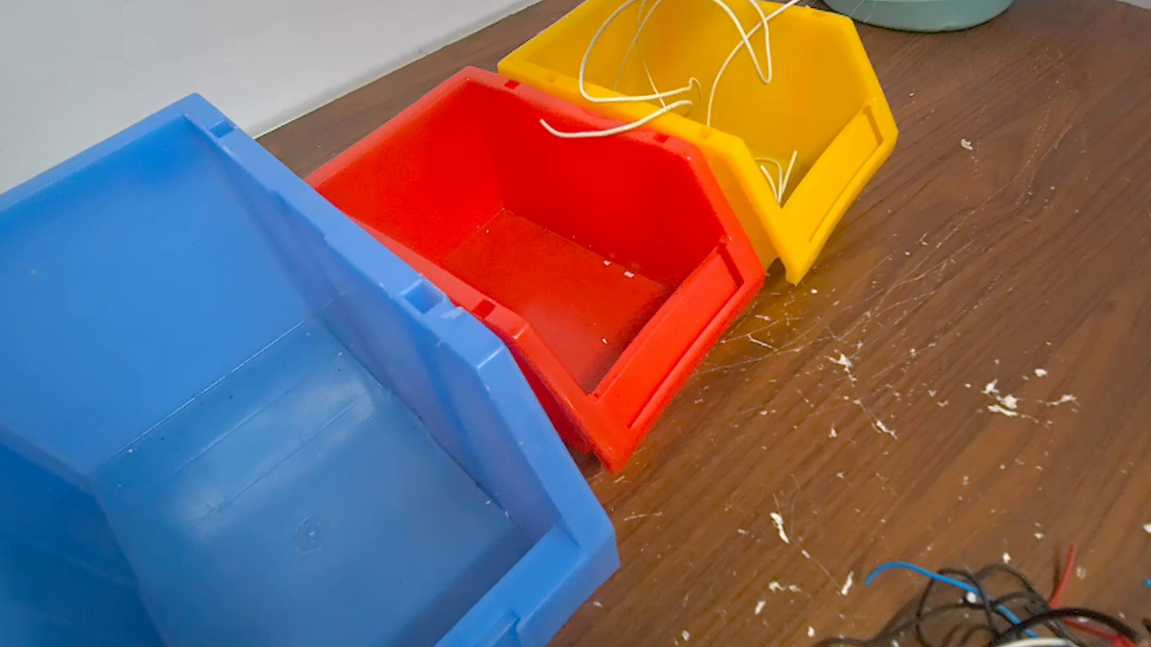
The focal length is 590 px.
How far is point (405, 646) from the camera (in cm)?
22.7
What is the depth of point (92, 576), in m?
0.227
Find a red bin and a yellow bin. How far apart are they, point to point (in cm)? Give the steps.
Red bin: at (582, 239), depth ~ 34.2 cm
Yellow bin: at (817, 114), depth ~ 34.0 cm
Offset across the image ~ 15.1 cm
Depth offset = 34.2 - 34.0 = 0.2 cm
Distance = sqrt(offset across the image**2 + depth offset**2) = sqrt(15.1**2 + 0.2**2) = 15.1 cm
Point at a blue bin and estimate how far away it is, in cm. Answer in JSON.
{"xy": [188, 481], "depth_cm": 27.7}
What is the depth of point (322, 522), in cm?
26.0
